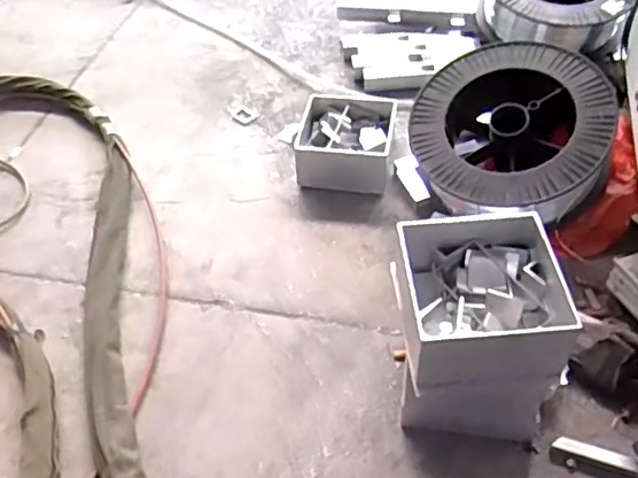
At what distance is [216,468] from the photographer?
0.787m

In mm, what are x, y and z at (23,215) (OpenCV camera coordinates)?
(-506, -40, 1138)

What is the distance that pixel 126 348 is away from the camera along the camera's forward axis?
0.922 meters

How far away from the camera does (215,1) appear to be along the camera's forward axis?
1.639 m

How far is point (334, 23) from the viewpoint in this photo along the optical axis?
4.995ft

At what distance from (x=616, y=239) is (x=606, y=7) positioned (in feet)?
1.628

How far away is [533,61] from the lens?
1033 millimetres

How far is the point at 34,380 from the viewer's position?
85.7 cm

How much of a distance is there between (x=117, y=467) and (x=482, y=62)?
2.653 feet

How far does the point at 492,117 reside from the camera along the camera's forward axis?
3.442ft

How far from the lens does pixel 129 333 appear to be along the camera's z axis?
3.084 ft

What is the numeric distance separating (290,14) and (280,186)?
0.614 m

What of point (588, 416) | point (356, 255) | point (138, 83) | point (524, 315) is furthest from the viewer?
point (138, 83)

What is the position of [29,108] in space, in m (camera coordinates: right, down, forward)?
(-0.574, -0.258, 1.316)

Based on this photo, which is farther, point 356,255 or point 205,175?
point 205,175

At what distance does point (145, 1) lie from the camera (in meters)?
1.632

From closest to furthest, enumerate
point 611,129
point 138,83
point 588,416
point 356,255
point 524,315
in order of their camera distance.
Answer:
point 524,315 → point 588,416 → point 611,129 → point 356,255 → point 138,83

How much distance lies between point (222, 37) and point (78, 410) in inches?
37.26

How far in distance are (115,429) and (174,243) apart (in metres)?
0.325

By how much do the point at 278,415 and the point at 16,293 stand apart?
0.460 m

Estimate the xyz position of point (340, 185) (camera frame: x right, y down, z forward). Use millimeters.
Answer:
(35, -88, 1103)

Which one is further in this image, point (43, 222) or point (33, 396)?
point (43, 222)
